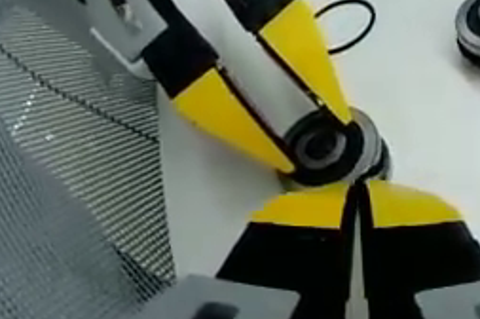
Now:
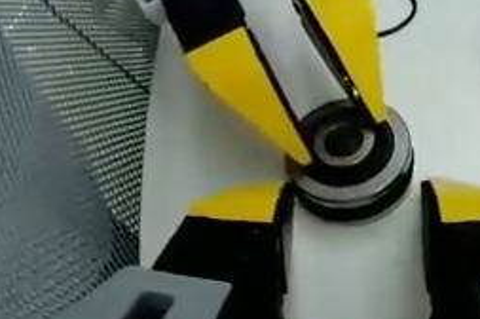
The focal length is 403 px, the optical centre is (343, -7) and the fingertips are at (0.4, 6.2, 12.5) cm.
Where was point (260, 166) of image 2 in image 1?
[263, 181]
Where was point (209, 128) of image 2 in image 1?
[216, 158]
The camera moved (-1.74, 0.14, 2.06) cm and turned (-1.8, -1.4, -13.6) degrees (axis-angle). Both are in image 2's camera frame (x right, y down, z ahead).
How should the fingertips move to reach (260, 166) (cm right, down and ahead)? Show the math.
Match in image 1: (263, 181)
Lens distortion: too large to triangulate
Estimated depth ≈ 13.8 cm
Right of the camera ≈ -3.1 cm
Down from the camera ≈ 6.4 cm
From the fingertips = (right, down, depth) − fingertips = (-3.1, 6.4, 13.8) − (0.4, 6.2, 12.5) = (-3.5, 0.2, 1.3) cm
Between the fingers? maybe
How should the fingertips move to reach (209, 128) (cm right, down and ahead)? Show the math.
Match in image 1: (216, 158)
Lens distortion: too large to triangulate
Estimated depth ≈ 15.8 cm
Right of the camera ≈ -5.7 cm
Down from the camera ≈ 5.7 cm
From the fingertips = (right, down, depth) − fingertips = (-5.7, 5.7, 15.8) − (0.4, 6.2, 12.5) = (-6.1, -0.5, 3.3) cm
Between the fingers? no
